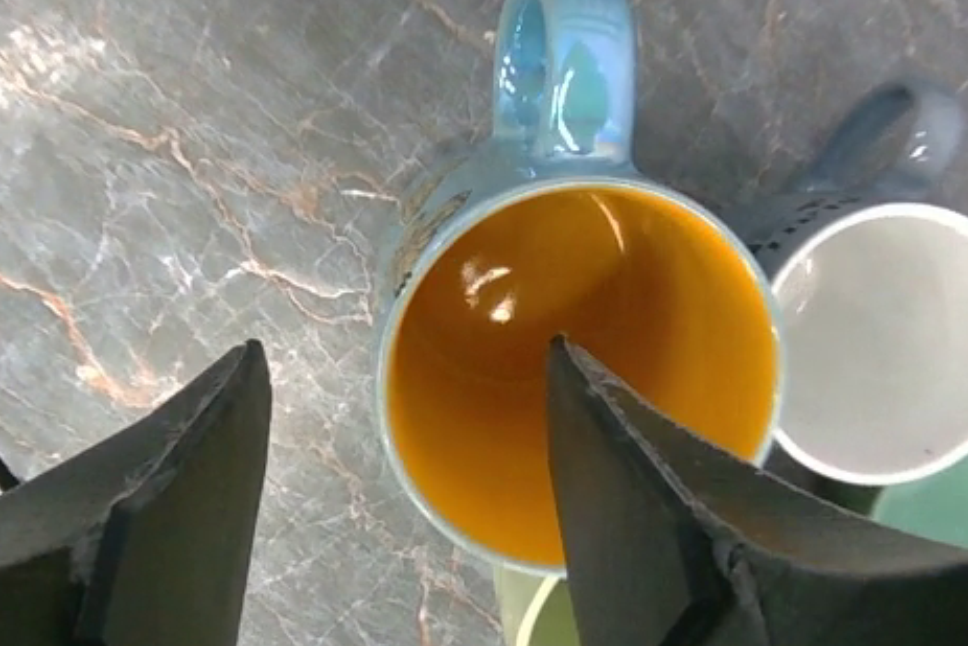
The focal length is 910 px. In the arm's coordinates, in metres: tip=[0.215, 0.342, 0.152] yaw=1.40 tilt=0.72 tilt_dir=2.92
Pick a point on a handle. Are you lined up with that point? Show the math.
Handle: pixel (565, 51)
Going straight down, the gripper lands at: (401, 321)
Error right in the image: about 0.033 m
Error up in the image: about 0.053 m
Image right, in the arm's axes = (cos(yaw), sin(yaw)) = (cos(1.40), sin(1.40)) = (0.170, 0.985)
Image up, in the arm's axes = (-sin(yaw), cos(yaw)) = (-0.985, 0.170)
Move = error right * image right + error up * image up = 0.033 * (0.170, 0.985) + 0.053 * (-0.985, 0.170) = (-0.047, 0.042) m
Goal = tip + move = (0.215, 0.342) + (-0.047, 0.042) = (0.168, 0.384) m
Distance to move = sqrt((-0.047)^2 + 0.042^2) = 0.063 m
Lined up (within 0.02 m)? 0.063 >= 0.02, so no
